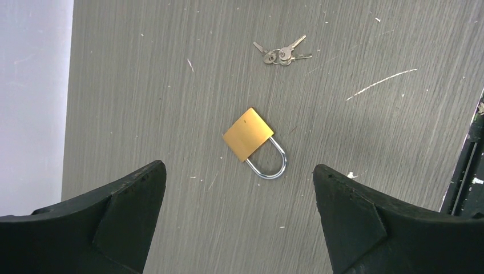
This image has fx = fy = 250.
Input: hey, could you tell me where the brass padlock is compared to the gripper's fingertips? i'd like x, y, z in centimetres, with the camera's axes being x right, y down, z forward.
Output: (1.4, -2.6, 20.0)
Input: Give me the signed offset of the key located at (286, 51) from the camera along each of the axes x right, y down, z forward, in centimetres.
Output: (6.1, -11.8, 33.1)
